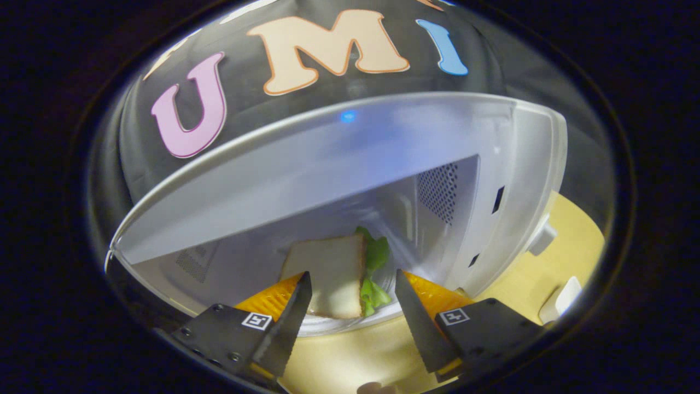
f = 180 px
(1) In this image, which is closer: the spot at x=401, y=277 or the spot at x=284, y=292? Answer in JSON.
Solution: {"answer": "spot at x=284, y=292"}
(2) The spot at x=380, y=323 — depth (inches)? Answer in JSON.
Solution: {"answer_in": 6.9}
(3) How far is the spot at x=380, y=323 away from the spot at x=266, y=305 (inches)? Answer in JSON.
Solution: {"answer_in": 6.7}
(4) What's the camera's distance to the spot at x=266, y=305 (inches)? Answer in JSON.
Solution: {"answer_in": 3.2}
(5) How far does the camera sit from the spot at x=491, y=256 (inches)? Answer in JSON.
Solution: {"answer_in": 5.0}
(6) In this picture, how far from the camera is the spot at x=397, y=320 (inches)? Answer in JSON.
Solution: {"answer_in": 6.8}
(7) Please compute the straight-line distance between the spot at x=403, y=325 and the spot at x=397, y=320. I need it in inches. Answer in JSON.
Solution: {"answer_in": 0.4}
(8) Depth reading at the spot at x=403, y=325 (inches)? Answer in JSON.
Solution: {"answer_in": 6.5}
